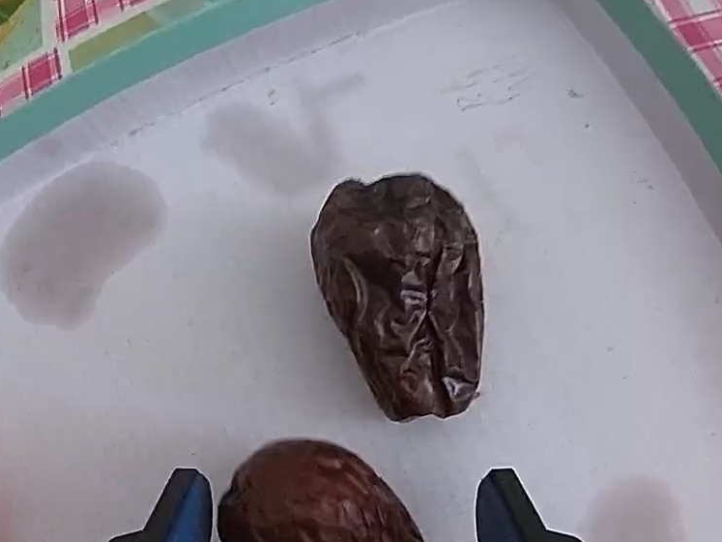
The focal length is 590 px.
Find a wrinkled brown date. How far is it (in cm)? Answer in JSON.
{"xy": [312, 523], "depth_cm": 11.1}
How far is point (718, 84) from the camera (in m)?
0.16
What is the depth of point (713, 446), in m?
0.13
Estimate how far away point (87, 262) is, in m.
0.16
